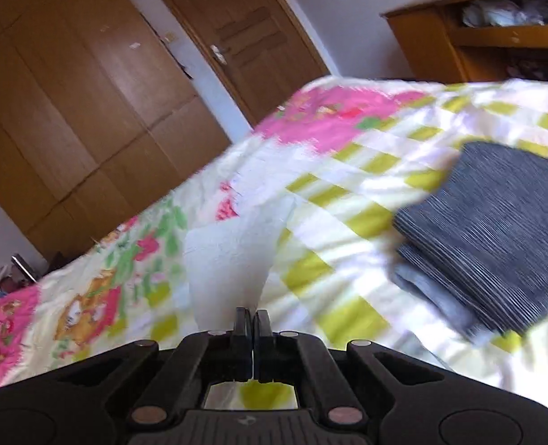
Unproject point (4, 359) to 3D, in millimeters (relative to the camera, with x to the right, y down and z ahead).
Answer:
(-854, 434, 738)

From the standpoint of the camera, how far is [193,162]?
2.331 m

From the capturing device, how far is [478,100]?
499mm

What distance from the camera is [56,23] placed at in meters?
1.639

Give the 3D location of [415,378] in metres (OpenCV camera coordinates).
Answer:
(0.036, 0.038, 0.071)

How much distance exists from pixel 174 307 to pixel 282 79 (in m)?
2.780

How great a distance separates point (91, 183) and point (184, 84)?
3.167 feet

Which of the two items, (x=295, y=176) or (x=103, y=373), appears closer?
(x=103, y=373)

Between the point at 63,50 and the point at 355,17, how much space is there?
6.962 ft

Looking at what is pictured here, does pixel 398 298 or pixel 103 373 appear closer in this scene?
pixel 103 373

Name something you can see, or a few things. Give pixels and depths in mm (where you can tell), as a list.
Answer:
- folded dark grey garment [504, 232]: 259 mm
- yellow-checked quilt [333, 143]: 705 mm
- door [256, 45]: 2695 mm
- wooden desk [513, 26]

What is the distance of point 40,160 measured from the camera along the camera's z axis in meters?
1.924

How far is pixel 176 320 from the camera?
49.5 centimetres

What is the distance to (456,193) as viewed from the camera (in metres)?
0.326

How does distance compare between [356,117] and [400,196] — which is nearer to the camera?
[400,196]

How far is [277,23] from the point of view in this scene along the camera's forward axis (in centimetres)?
267.9

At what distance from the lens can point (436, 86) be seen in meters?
0.727

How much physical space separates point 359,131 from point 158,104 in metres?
1.826
